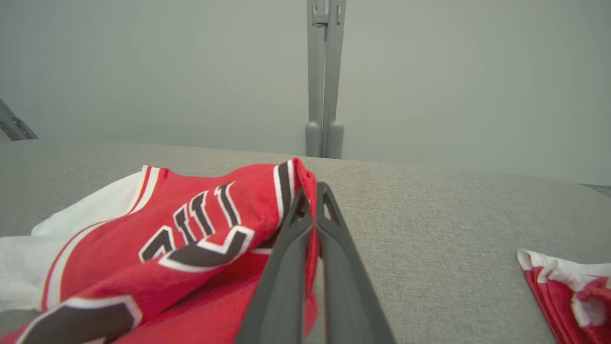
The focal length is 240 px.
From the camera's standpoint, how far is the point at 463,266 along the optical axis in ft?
0.658

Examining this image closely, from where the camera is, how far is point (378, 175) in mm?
293

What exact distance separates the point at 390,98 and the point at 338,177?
34.3 centimetres

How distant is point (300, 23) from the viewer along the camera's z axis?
45.3cm

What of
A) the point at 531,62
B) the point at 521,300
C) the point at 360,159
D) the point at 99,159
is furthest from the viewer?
the point at 360,159

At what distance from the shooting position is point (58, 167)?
1.007 ft

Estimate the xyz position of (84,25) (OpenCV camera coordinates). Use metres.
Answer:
(-0.485, -0.318, 0.487)

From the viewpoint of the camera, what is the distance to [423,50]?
1.519ft

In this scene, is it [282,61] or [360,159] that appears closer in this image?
[282,61]

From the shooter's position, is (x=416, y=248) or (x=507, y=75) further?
(x=507, y=75)

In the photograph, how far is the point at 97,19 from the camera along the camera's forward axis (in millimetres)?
478

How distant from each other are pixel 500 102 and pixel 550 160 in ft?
0.832

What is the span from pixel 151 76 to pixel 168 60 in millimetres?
72

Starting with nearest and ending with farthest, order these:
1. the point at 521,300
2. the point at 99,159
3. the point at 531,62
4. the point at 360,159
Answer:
the point at 521,300 < the point at 99,159 < the point at 531,62 < the point at 360,159

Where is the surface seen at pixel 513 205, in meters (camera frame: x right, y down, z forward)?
(0.232, 0.040, 0.254)

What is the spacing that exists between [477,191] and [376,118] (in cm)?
34.5

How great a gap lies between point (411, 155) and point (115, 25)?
76.4 centimetres

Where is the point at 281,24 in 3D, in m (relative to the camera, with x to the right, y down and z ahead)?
(-0.046, -0.288, 0.458)

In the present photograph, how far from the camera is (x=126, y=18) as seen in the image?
47.4 cm

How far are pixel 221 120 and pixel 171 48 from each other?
194 millimetres

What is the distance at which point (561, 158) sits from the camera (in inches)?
22.91

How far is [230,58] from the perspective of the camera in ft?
1.678

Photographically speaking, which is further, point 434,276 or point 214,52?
point 214,52
